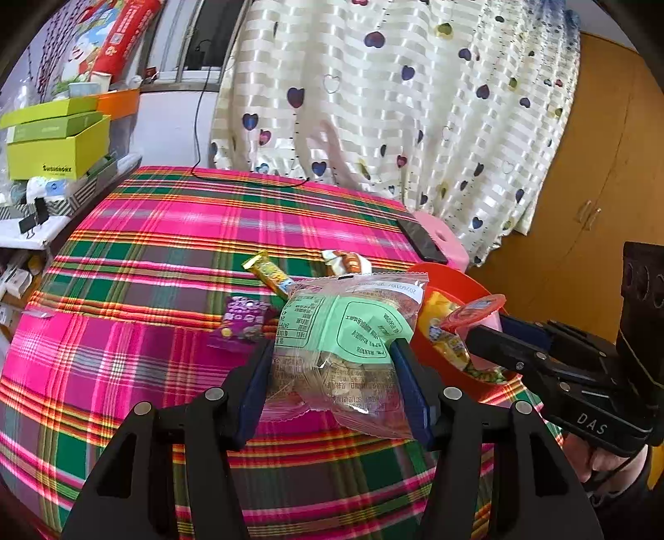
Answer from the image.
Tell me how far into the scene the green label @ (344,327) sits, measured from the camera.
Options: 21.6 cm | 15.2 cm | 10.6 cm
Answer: 10.6 cm
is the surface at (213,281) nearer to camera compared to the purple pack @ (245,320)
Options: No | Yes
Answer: No
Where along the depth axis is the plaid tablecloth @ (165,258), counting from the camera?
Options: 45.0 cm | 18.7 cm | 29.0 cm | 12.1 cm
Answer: 29.0 cm
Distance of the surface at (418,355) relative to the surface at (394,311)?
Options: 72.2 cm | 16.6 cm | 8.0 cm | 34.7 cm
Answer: 16.6 cm
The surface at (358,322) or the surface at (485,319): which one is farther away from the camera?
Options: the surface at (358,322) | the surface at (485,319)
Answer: the surface at (485,319)
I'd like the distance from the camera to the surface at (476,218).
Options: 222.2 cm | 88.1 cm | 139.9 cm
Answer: 88.1 cm
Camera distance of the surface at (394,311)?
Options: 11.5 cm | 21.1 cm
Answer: 11.5 cm
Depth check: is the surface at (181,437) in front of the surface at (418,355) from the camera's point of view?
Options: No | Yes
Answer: Yes
